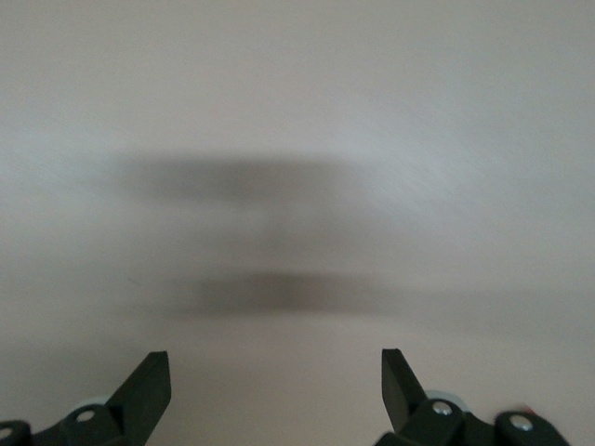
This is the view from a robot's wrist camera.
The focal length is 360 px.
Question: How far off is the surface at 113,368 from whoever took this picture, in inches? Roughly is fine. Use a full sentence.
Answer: The camera is separated from the surface at 113,368 by 11 inches.

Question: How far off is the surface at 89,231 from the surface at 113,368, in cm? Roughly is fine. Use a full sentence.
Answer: The Euclidean distance from the surface at 113,368 to the surface at 89,231 measures 11 centimetres.

